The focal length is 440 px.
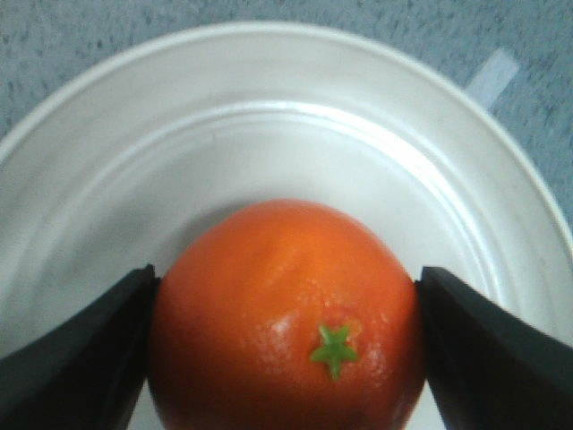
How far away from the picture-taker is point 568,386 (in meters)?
0.062

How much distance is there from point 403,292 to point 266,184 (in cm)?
7.0

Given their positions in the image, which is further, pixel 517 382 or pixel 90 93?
pixel 90 93

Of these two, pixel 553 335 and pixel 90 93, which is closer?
pixel 90 93

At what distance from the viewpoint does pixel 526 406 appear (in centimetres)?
6.9

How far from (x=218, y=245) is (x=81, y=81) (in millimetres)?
68

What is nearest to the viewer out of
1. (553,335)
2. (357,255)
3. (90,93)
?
(357,255)

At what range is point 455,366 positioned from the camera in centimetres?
9.1

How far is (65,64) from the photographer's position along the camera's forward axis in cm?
15.1

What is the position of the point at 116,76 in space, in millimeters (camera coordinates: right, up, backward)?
(-50, 35, -131)

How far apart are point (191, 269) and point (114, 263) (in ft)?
0.166

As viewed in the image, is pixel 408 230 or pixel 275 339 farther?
pixel 408 230

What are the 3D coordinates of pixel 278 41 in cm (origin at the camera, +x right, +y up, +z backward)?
(-0.3, 4.9, -14.1)

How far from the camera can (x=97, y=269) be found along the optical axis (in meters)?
0.136

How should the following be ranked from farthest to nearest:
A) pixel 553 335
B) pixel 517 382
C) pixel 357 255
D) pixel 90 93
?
pixel 553 335, pixel 90 93, pixel 357 255, pixel 517 382

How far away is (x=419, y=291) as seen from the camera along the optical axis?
10.8cm

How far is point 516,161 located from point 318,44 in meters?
0.079

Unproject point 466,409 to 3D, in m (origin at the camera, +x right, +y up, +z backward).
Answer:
(0.036, -0.043, -0.088)

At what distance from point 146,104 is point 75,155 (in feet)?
0.086

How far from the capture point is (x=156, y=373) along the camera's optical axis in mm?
97

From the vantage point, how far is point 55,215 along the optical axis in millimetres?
136

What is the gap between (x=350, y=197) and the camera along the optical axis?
16.1 cm
